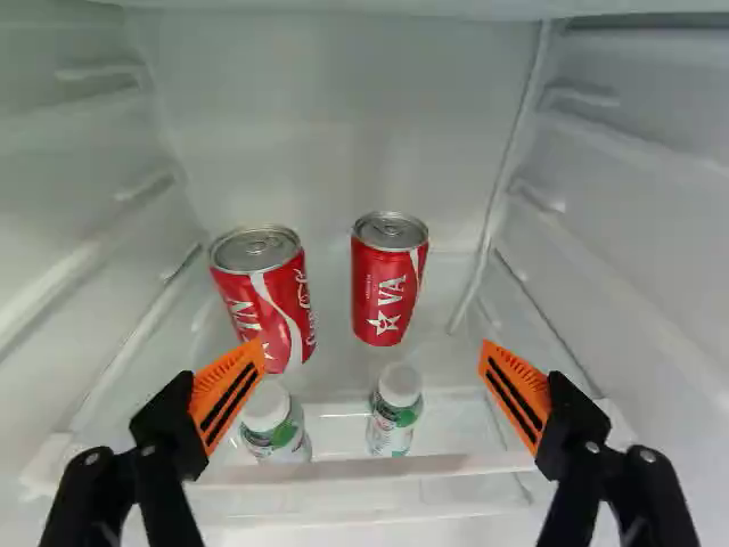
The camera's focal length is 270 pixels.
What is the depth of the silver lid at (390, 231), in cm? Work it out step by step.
True size ≈ 5.6 cm
Edge pixels: (352, 231), (427, 231)
Size in pixels = 427 − 352 = 75 px
Depth = focal length × true size ÷ size in pixels = 270 × 5.6 ÷ 75 = 20.2 cm
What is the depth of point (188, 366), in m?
0.322
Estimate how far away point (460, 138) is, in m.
0.306
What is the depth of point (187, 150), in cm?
29.7
